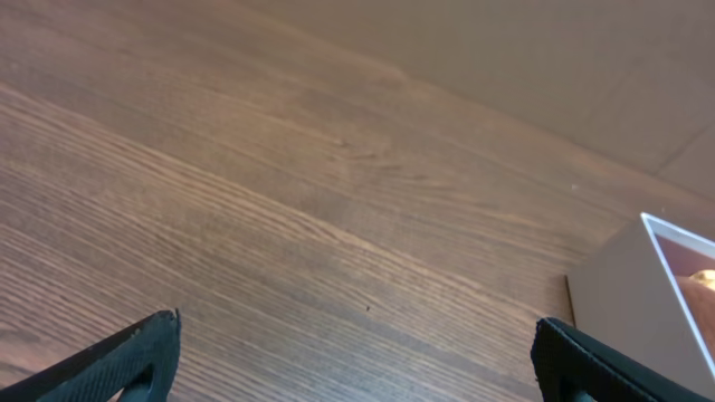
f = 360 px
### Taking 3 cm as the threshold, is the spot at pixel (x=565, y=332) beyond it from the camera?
yes

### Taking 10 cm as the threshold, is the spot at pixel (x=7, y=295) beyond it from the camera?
yes

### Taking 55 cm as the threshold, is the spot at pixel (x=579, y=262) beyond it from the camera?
no

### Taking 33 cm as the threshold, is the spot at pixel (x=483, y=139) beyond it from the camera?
yes

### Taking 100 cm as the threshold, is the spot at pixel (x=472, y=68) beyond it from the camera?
no

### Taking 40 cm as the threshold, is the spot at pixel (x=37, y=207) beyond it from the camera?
no

